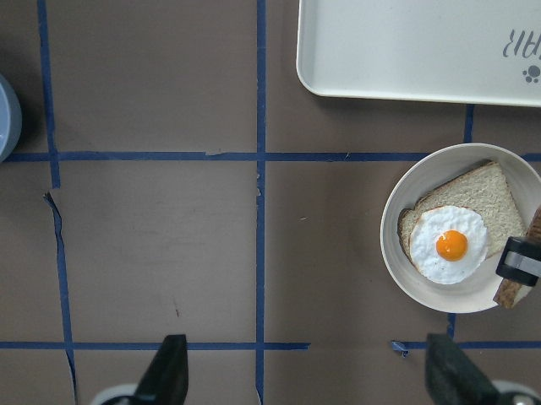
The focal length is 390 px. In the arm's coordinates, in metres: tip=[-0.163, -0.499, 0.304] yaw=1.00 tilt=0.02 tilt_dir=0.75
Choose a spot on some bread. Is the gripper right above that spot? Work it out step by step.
Bread: pixel (482, 190)
Where the gripper would land: (280, 221)
Offset right in the picture ≈ 0.231 m
Offset up in the picture ≈ 0.033 m
Picture right, in the arm's axes = (cos(yaw), sin(yaw)) = (cos(1.00), sin(1.00)) = (0.540, 0.841)
Picture up, in the arm's axes = (-sin(yaw), cos(yaw)) = (-0.841, 0.540)
Move = offset right * picture right + offset up * picture up = 0.231 * (0.540, 0.841) + 0.033 * (-0.841, 0.540) = (0.097, 0.212) m
Goal = tip + move = (-0.163, -0.499) + (0.097, 0.212) = (-0.066, -0.287) m
Distance to move = sqrt(0.097^2 + 0.212^2) = 0.233 m
Lined up (within 0.02 m)? 0.233 >= 0.02, so no
